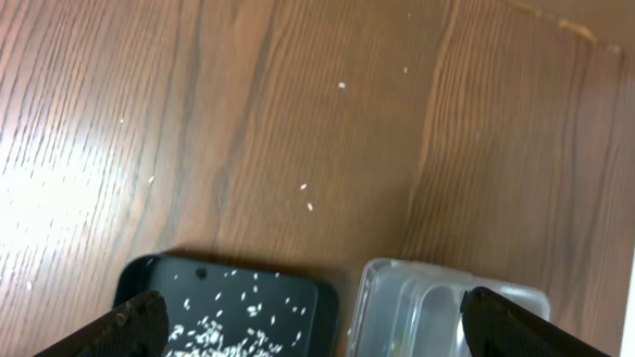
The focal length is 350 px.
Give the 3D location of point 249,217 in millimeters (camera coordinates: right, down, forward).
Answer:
(-65, 37, 339)

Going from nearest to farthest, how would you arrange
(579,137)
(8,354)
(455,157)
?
(8,354)
(455,157)
(579,137)

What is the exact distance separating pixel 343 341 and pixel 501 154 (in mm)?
282

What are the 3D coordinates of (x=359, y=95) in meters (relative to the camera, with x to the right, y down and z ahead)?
(0.044, -0.087, 0.373)

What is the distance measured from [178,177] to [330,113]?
160 millimetres

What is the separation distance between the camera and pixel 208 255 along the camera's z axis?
0.327 metres

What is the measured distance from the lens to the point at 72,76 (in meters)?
0.301

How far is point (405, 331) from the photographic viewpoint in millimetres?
275

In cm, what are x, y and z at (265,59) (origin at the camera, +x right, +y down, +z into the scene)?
(-5.1, -11.7, 34.8)

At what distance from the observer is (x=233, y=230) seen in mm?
334

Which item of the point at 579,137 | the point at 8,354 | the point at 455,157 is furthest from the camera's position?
the point at 579,137

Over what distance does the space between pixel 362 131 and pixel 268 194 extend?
0.119 metres

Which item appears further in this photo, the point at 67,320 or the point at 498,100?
the point at 498,100

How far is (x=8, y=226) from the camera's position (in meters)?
0.284

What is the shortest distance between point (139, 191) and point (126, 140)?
4.6cm

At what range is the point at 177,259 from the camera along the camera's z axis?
29.5cm

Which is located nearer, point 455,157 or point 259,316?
point 259,316

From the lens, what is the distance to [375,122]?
377 millimetres

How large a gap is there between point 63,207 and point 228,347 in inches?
7.57

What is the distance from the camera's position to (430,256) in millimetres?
390

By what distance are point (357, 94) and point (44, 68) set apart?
285 mm

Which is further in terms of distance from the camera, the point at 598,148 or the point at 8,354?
the point at 598,148

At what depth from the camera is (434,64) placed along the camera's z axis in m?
0.399
